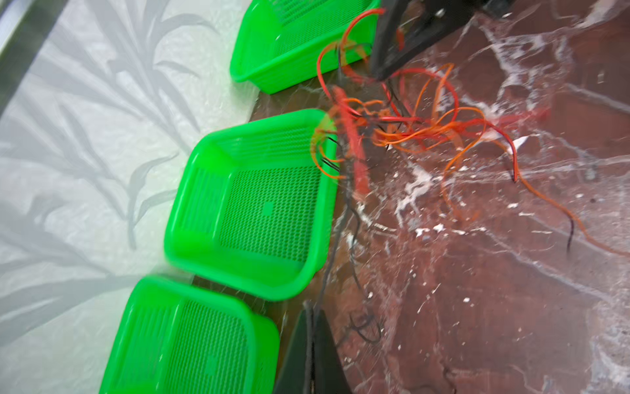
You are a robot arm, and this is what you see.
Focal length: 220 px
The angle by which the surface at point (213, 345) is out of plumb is 90 degrees.
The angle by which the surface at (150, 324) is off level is 79 degrees.
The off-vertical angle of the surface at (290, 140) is 12 degrees.
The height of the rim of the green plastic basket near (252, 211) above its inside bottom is 9.3 cm.
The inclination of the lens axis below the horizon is 54 degrees.
